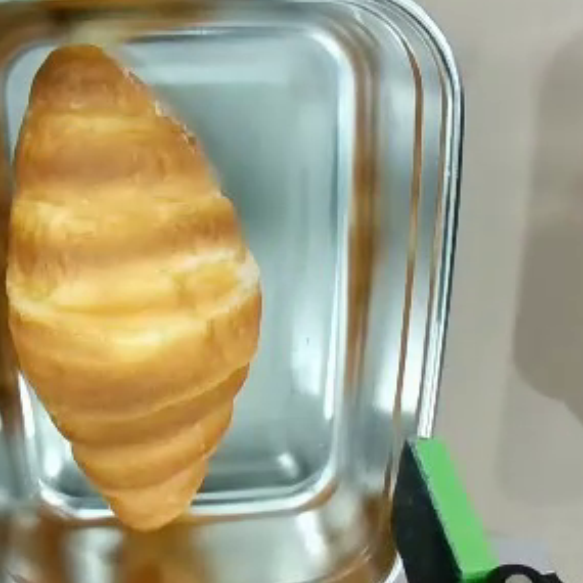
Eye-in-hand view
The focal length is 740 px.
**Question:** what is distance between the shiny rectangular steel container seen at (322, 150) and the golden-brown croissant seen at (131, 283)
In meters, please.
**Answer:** Around 0.073 m, point to point.

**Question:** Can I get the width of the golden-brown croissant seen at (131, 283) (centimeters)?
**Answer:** It's about 6.6 cm across.

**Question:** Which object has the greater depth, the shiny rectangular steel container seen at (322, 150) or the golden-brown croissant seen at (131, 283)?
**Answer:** The farther one is the shiny rectangular steel container.

